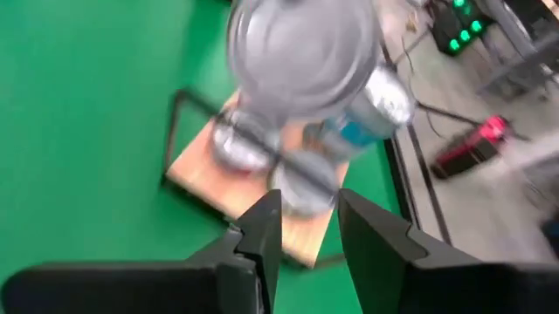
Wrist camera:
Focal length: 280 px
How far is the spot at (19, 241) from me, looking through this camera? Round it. 0.26 m
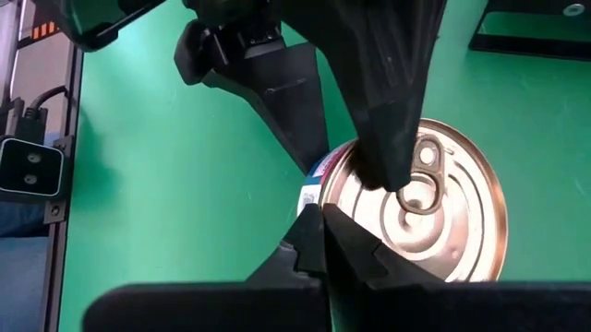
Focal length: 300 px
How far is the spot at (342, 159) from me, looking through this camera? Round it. 0.11 m
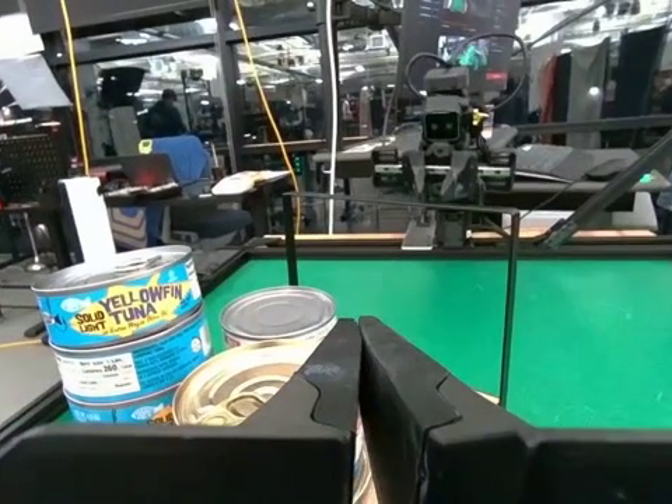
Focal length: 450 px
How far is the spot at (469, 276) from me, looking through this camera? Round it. 0.66 m
